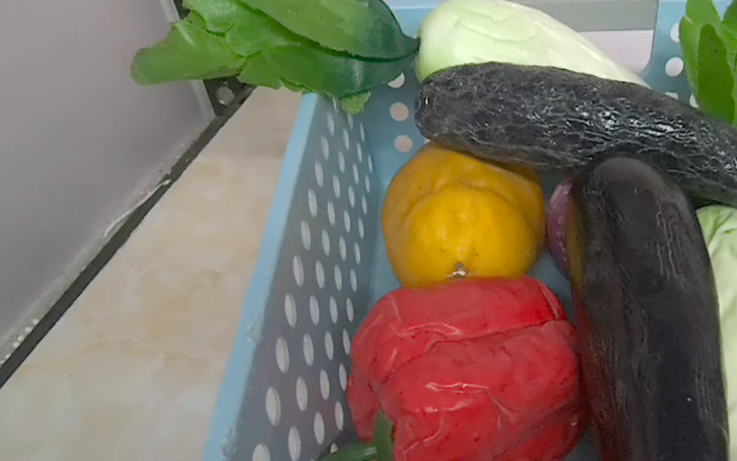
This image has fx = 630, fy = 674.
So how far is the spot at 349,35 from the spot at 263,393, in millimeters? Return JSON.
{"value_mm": 133}
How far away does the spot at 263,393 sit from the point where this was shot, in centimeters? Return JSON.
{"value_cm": 15.8}
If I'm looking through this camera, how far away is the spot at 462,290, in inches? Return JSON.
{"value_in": 7.7}
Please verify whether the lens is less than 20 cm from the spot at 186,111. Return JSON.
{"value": false}
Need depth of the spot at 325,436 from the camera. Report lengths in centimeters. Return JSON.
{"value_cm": 19.0}
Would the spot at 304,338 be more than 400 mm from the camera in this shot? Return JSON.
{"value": false}
